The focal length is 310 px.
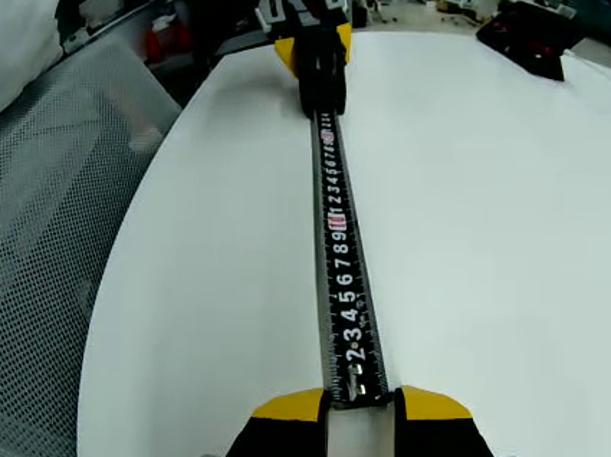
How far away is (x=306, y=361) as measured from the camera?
13.9 centimetres

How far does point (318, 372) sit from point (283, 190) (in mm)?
132

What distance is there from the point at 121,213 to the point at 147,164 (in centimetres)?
7.8

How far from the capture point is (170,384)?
5.48 inches

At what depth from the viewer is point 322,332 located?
144mm

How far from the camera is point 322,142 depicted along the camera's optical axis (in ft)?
0.775

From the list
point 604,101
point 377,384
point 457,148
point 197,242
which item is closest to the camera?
point 377,384

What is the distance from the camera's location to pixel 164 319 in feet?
0.546

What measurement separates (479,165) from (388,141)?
0.258ft

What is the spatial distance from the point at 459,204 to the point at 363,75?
245 mm

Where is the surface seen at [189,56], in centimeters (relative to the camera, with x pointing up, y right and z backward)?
(64.5, -47.3, -97.3)

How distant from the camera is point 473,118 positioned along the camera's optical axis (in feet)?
0.846

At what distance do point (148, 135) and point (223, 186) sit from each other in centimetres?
18.9

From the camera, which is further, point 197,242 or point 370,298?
point 197,242

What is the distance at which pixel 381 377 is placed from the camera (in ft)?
0.369

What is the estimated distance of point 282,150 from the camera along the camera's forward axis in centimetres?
25.7

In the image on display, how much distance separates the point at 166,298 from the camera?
17.6 centimetres

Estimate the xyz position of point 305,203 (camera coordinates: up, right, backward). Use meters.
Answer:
(0.017, 0.000, -0.209)

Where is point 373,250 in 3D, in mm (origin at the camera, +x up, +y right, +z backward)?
(-13, 39, -174)

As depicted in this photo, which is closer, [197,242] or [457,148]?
[197,242]

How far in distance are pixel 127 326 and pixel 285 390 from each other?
0.371 feet

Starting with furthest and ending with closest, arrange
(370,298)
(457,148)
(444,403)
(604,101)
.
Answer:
(604,101)
(457,148)
(370,298)
(444,403)

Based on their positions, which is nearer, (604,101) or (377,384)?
(377,384)
